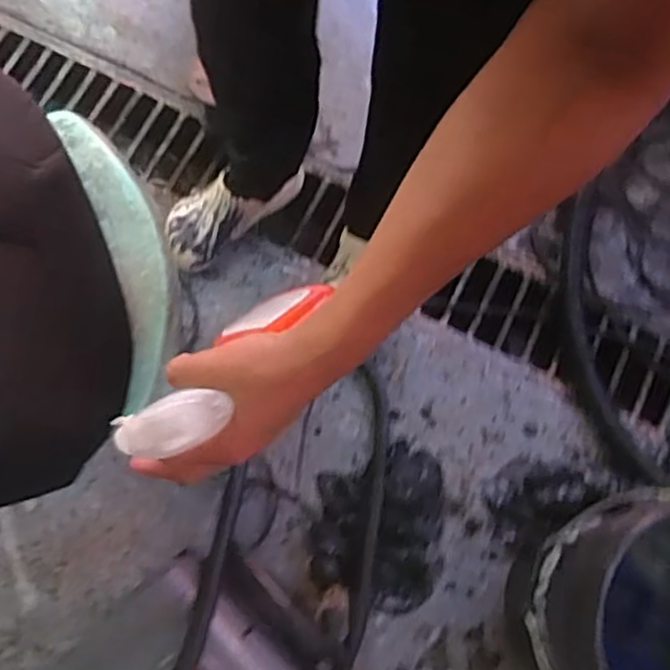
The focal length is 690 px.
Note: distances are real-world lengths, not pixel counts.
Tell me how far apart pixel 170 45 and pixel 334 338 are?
1194 mm

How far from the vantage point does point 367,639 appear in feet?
3.626

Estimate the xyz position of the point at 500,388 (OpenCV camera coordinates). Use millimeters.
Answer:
(294, 96, 1269)

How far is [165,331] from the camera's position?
80.5 centimetres

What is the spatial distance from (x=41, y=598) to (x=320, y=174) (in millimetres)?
905

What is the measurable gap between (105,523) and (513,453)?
0.705 m

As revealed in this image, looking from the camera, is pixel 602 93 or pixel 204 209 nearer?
pixel 602 93

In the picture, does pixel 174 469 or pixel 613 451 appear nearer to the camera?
pixel 174 469

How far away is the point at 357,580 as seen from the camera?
3.678ft

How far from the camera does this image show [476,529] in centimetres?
118.2

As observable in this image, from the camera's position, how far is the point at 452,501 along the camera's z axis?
1197 millimetres

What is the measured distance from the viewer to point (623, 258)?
4.480 ft

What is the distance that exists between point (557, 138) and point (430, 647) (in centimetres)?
97.3

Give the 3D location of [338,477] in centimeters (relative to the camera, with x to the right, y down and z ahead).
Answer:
(0.3, 24.2, 118.8)

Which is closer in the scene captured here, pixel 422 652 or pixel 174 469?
pixel 174 469

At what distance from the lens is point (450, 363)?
50.36 inches

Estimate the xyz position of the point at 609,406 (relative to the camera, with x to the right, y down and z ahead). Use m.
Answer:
(0.486, 0.126, 1.266)

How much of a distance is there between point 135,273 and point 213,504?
0.513 m

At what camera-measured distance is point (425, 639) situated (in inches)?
44.23

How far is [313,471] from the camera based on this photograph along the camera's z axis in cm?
119.1

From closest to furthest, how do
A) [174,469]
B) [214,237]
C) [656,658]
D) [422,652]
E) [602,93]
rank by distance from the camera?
1. [602,93]
2. [174,469]
3. [656,658]
4. [422,652]
5. [214,237]

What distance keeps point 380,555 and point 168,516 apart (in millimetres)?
360

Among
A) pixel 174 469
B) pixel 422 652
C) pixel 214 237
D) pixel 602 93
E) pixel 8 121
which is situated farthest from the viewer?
pixel 214 237
